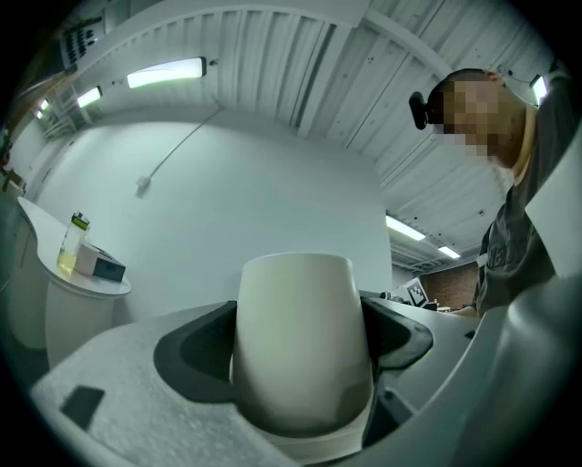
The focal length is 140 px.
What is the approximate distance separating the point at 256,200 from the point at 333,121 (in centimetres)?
123.4

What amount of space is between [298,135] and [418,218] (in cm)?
265.3

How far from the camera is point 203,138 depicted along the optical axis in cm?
95.9

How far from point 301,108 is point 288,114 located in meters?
0.158

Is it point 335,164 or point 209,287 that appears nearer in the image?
point 209,287

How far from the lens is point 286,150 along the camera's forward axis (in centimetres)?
110.5

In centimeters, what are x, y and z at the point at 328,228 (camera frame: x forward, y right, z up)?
(90.7, 25.2, 3.4)

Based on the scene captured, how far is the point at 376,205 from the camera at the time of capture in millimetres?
1136

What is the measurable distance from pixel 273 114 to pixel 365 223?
1483mm

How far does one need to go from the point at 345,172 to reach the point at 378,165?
75.2 centimetres

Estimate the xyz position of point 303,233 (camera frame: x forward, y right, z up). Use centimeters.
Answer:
(85.0, 7.9, 0.3)

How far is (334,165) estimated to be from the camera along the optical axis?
119.1cm

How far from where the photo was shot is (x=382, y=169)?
5.005 ft

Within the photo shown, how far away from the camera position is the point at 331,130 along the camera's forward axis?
4.227 feet

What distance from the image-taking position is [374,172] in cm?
135.6

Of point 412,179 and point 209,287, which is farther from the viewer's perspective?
point 412,179

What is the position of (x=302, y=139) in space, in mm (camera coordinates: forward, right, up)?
(1241, 117, 965)

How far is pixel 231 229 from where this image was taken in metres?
0.750

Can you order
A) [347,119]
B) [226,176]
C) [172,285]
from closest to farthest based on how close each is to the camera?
[172,285]
[226,176]
[347,119]

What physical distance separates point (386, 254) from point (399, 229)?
1.334 m

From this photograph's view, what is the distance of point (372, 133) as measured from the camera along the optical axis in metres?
1.179

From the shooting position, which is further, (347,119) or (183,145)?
(347,119)

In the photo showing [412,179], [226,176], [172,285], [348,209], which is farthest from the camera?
[412,179]
